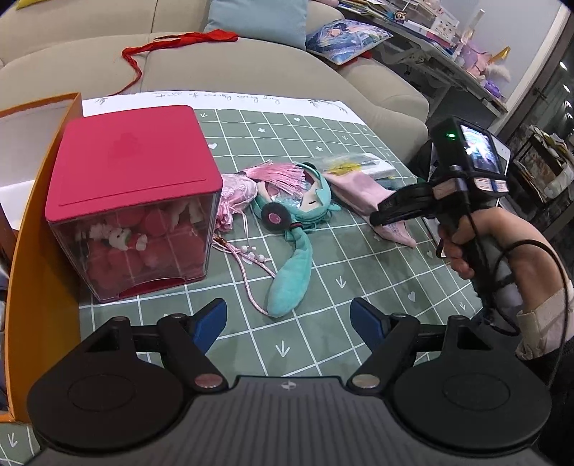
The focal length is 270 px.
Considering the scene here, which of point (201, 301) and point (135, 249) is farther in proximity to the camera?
point (201, 301)

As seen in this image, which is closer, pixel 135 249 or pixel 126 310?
pixel 135 249

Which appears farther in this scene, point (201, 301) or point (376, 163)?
point (376, 163)

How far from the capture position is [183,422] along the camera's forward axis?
4.3cm

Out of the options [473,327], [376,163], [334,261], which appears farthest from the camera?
[376,163]

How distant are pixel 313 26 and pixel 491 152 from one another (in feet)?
3.81

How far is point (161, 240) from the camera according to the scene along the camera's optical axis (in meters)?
0.18

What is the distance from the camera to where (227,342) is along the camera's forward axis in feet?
0.70

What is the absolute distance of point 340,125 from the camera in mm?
539

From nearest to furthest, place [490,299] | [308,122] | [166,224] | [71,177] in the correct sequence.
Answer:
[71,177] < [166,224] < [490,299] < [308,122]

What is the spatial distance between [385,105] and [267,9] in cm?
59.9

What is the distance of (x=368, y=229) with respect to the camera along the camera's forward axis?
1.169 feet

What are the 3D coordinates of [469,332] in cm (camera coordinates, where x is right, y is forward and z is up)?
(6.4, 7.4, -3.3)

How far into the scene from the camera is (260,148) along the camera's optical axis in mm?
392

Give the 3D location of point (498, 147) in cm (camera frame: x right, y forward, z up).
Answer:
(32.5, 30.1, 14.3)

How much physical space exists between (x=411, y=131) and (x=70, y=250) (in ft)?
3.33

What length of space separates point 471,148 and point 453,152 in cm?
1.9

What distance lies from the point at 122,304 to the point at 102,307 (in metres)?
0.02

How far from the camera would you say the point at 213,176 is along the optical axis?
16.1cm

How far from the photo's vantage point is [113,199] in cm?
12.7

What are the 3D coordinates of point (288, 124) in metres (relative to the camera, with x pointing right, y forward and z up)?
(0.002, 0.467, 0.214)

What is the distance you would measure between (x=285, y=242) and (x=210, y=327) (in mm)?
195

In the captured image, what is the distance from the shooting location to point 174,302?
217 mm
